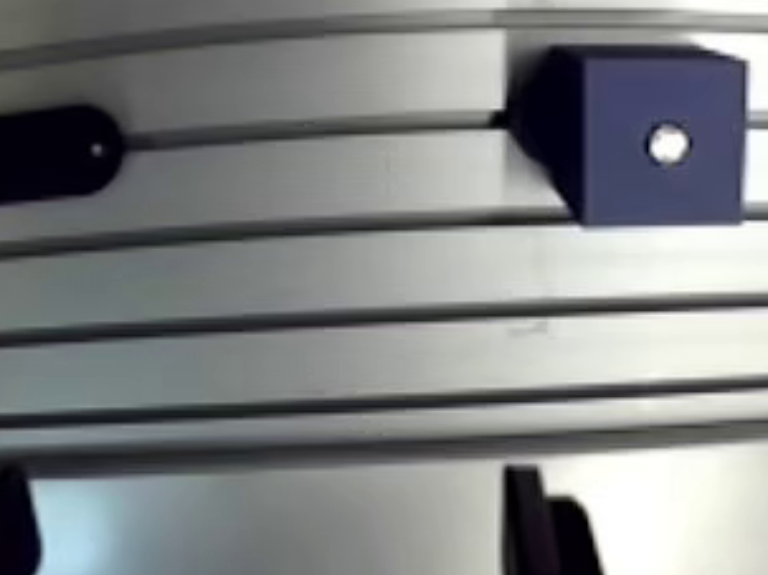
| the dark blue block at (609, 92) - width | 3.1 inches. |
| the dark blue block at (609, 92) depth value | 15.4 inches. |
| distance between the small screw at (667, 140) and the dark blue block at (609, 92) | 1.3 inches. |
